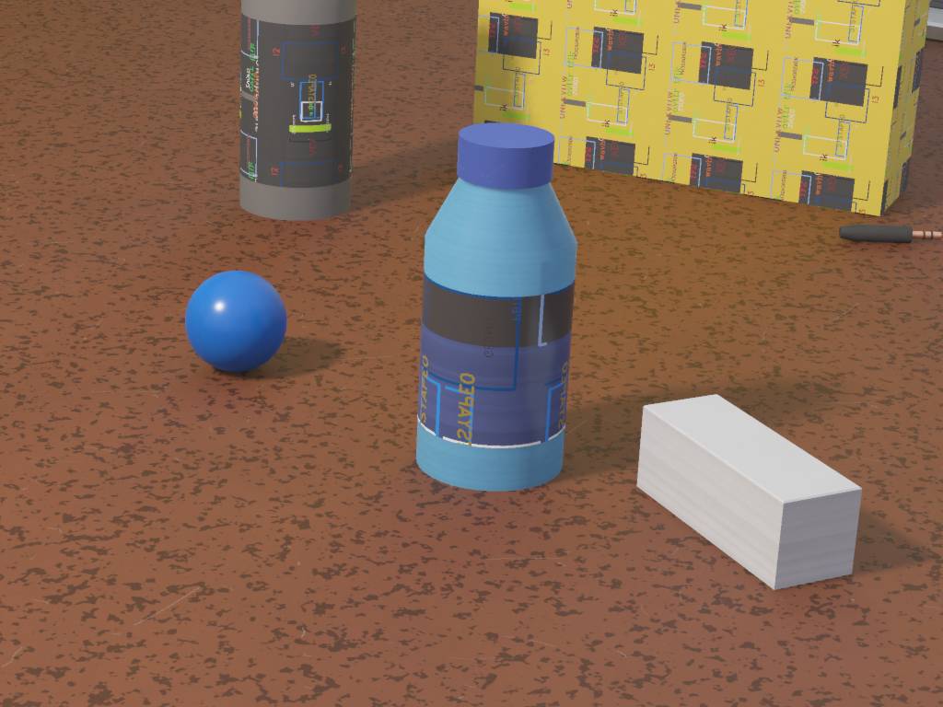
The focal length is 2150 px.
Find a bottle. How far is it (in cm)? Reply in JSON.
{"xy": [496, 317], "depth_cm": 66.5}
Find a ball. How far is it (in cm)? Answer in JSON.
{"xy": [236, 321], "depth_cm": 75.1}
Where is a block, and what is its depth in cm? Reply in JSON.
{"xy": [749, 491], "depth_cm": 63.5}
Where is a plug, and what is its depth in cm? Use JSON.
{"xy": [884, 233], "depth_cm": 94.9}
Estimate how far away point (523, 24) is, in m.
1.031
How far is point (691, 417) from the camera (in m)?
0.676
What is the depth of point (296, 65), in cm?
91.9
